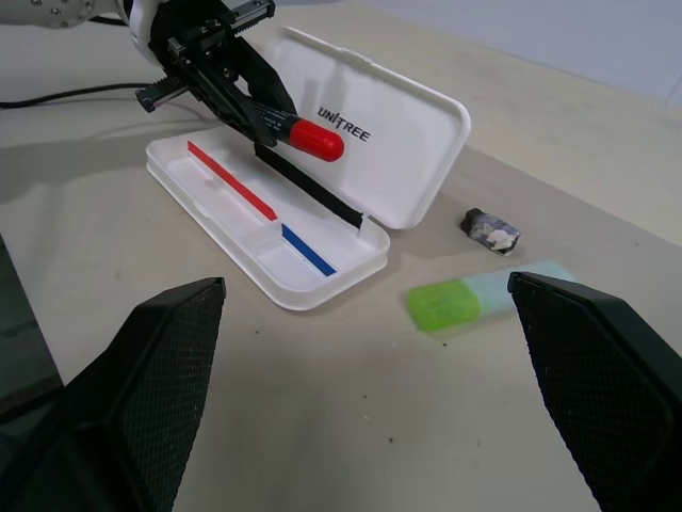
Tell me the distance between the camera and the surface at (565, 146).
0.452 m
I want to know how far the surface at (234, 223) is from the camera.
0.290 m
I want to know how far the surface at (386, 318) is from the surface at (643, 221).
0.252 m
